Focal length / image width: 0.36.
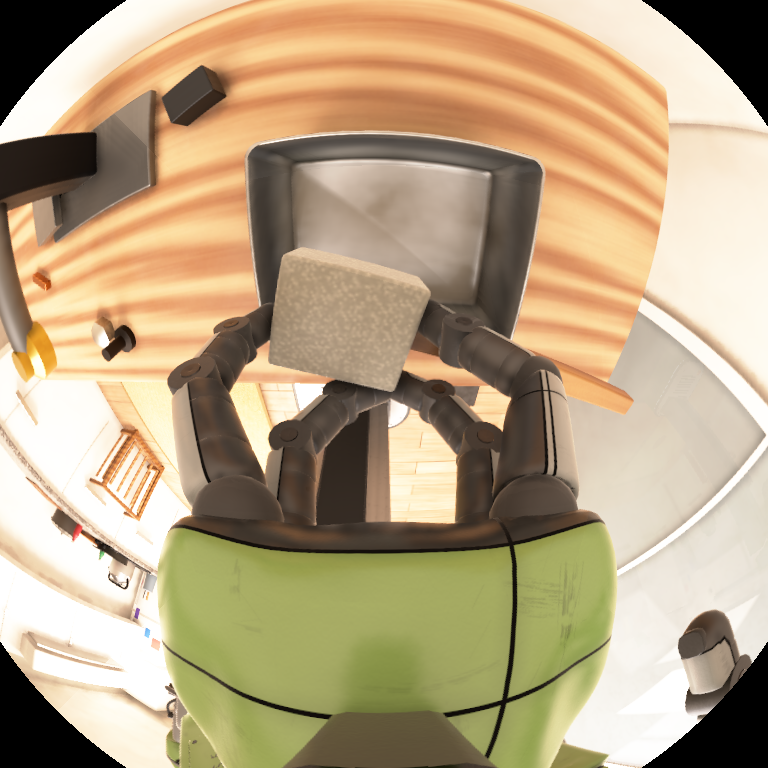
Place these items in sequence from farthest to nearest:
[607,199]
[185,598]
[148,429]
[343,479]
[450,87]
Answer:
[148,429] → [343,479] → [607,199] → [450,87] → [185,598]

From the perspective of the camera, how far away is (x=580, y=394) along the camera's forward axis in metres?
0.154

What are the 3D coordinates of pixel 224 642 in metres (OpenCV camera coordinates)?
(-0.019, 0.031, 0.019)

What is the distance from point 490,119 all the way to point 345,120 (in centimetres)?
12.5

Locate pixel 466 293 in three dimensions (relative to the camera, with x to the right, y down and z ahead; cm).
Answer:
(8.0, -8.8, 25.3)

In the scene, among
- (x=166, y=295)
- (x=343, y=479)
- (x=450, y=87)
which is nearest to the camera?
(x=450, y=87)

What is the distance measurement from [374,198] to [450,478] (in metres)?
1.888

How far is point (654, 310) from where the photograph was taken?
1.961 feet

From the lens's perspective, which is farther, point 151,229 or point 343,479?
point 343,479

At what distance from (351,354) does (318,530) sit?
0.283ft

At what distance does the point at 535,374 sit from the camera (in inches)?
2.85

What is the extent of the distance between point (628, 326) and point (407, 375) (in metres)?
0.351

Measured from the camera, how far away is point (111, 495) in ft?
3.917

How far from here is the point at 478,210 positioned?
0.668ft

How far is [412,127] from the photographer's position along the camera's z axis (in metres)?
0.161

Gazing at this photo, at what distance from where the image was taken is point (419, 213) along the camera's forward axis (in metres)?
0.208

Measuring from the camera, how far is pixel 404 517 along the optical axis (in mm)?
2202

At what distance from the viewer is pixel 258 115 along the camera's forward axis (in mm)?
144

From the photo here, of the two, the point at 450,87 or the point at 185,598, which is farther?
the point at 450,87

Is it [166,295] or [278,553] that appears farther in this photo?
[166,295]

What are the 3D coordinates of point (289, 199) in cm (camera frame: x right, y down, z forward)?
(-8.0, -15.6, 19.1)

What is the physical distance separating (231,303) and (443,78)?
0.302 m

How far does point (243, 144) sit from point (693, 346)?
1.079 metres
